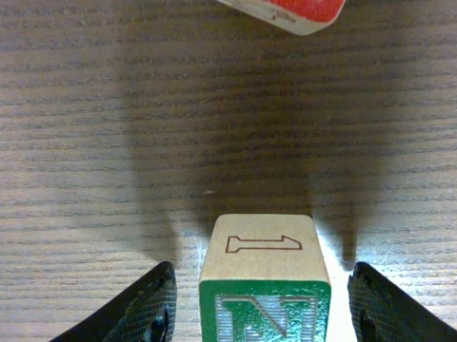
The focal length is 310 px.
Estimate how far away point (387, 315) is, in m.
0.067
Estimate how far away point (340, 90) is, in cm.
8.2
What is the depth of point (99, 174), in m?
0.092
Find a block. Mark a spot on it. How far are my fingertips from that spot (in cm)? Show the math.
Where the fingertips would meet: pixel (257, 280), depth ≈ 9.5 cm
Block: pixel (265, 290), depth ≈ 6.7 cm
Forward = object depth − fingertip depth = 6.7 − 9.5 = -2.8 cm
Right of the fingertips ≈ 0.2 cm
Down from the fingertips ≈ -0.8 cm
Straight-line distance = √(forward² + right² + down²) = √((-2.8)² + 0.2² + (-0.8)²) = 2.9 cm
